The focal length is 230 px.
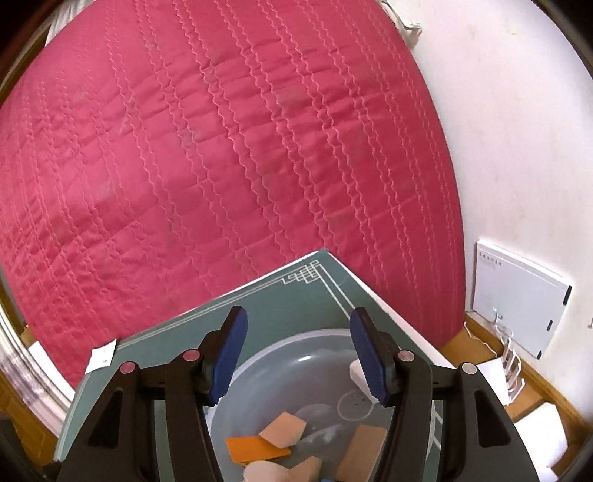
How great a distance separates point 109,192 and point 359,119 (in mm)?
616

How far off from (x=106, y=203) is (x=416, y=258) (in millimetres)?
833

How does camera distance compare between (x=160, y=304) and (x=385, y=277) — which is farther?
(x=385, y=277)

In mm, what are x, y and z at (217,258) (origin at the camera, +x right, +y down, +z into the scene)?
(-181, 16, 494)

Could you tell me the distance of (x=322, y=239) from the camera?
0.532 metres

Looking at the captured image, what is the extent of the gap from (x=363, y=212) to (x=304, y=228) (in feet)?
0.505

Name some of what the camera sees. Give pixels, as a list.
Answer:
- white block (358,373)
- white flat box (519,300)

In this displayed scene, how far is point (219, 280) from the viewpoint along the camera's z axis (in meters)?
0.508

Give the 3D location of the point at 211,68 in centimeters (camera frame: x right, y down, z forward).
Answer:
(-19.2, -41.0, 36.2)

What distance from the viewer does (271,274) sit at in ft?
1.674

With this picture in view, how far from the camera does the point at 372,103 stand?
1.498 ft

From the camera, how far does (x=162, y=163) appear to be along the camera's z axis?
1.320 ft

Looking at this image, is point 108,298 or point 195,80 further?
point 108,298

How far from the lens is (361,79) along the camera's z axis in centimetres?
43.0

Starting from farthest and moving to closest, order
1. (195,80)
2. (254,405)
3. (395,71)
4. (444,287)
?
1. (444,287)
2. (395,71)
3. (195,80)
4. (254,405)

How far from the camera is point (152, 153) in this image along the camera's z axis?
39.0 cm

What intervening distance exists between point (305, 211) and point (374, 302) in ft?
0.887

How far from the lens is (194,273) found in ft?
1.609
